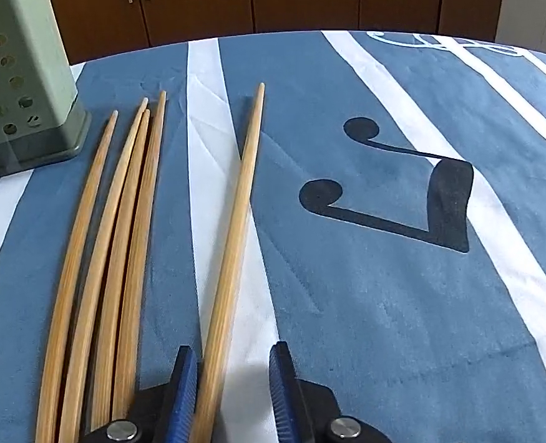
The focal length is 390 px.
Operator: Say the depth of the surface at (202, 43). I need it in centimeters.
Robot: 33.7 centimetres
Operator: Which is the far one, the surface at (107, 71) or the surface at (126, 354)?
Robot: the surface at (107, 71)
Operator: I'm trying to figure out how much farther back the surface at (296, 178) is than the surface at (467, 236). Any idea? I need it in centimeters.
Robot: 2.8 centimetres
